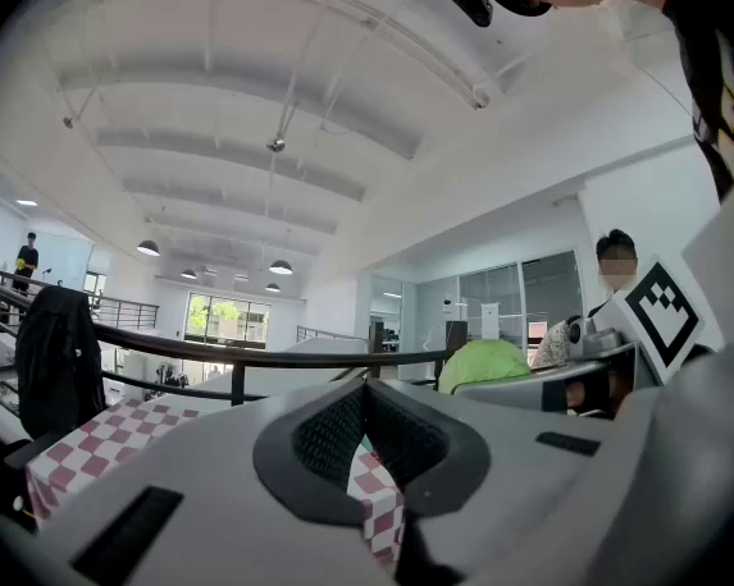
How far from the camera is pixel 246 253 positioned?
223.48 inches

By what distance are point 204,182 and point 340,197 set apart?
293.3 centimetres

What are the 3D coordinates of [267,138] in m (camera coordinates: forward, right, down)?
(2.289, -1.541, -2.382)

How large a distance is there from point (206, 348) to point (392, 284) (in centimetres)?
407.6

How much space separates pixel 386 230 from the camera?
2.77 m

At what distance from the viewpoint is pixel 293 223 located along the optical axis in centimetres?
427.5

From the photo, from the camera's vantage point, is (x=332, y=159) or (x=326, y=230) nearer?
(x=332, y=159)

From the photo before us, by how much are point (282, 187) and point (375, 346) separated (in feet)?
11.17

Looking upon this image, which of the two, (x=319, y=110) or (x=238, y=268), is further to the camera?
(x=238, y=268)

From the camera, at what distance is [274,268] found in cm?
388.2

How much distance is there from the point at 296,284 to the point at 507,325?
20.430 feet

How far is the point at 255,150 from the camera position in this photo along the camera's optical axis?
2.50m

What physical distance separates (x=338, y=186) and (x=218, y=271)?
16.914 feet

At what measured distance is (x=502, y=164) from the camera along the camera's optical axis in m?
1.31

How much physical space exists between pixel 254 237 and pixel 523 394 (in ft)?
19.84

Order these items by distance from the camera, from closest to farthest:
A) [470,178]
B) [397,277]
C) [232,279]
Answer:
[470,178] → [397,277] → [232,279]

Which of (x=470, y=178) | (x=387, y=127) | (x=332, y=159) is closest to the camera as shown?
(x=470, y=178)

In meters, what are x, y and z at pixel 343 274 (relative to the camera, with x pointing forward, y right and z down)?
(4.063, -0.490, -0.395)

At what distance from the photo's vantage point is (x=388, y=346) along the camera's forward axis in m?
4.41

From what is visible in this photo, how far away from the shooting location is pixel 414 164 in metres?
2.34

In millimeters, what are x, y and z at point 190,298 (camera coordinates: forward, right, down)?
(5266, -6067, 240)

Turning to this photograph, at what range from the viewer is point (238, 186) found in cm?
320.8

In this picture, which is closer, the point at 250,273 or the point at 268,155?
the point at 268,155
